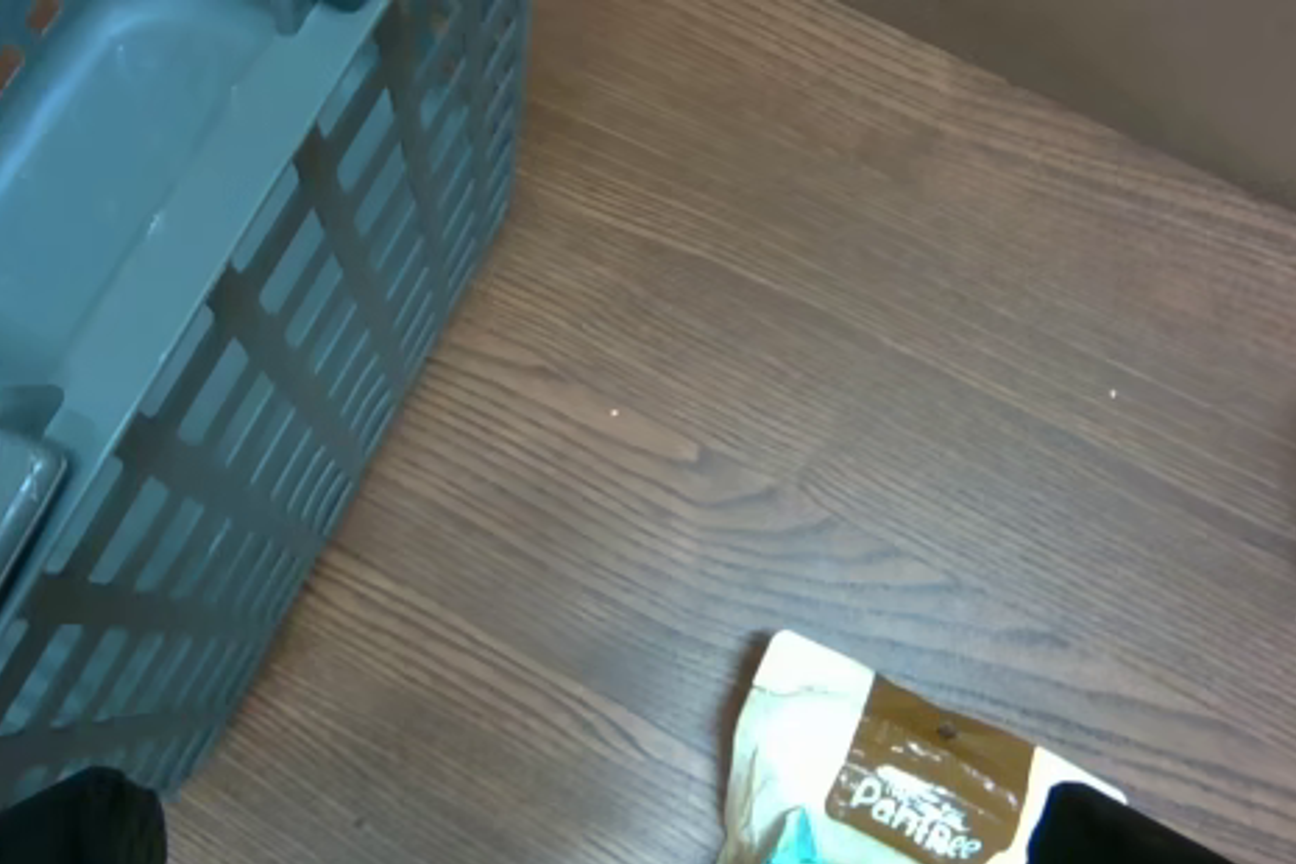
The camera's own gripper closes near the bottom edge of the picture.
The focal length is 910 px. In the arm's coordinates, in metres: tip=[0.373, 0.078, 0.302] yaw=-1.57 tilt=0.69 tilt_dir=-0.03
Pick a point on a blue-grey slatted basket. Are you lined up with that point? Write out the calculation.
Blue-grey slatted basket: at (96, 224)
Spot straight below the gripper: (557, 741)
Gap right in the image ≈ -0.221 m
Gap up in the image ≈ 0.230 m
Image right, in the arm's axes = (cos(yaw), sin(yaw)) = (cos(-1.57), sin(-1.57)) = (0.001, -1.000)
Image up, in the arm's axes = (-sin(yaw), cos(yaw)) = (1.000, 0.001)
Move = gap right · image right + gap up · image up = -0.221 · (0.001, -1.000) + 0.230 · (1.000, 0.001) = (0.230, 0.221) m
Target = tip + move = (0.373, 0.078) + (0.230, 0.221) = (0.603, 0.299) m
Length of the move = √(0.230² + 0.221²) = 0.319 m
Lined up (within 0.02 m)? 0.319 ≥ 0.02, so no
